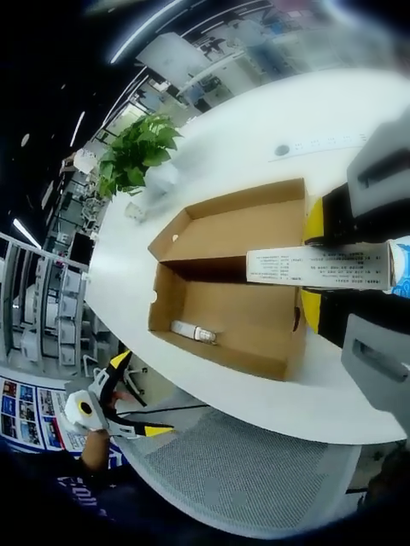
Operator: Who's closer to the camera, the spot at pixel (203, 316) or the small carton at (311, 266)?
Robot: The small carton at (311, 266)
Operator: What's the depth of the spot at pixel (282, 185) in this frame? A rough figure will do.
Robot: 0.29 metres
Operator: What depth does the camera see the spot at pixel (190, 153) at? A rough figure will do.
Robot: 0.64 metres
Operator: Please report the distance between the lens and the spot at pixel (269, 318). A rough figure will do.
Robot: 0.28 metres
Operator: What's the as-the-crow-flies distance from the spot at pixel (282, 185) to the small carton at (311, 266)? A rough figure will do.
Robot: 0.24 metres
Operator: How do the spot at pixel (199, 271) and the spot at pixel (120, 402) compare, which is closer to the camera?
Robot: The spot at pixel (199, 271)
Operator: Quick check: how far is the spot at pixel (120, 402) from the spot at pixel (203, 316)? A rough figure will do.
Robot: 2.11 metres
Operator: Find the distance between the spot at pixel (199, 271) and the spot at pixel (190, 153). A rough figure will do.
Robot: 0.55 metres
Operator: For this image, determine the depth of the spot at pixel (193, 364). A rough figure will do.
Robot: 0.35 metres
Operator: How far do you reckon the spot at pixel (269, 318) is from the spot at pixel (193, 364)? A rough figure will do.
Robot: 0.21 metres
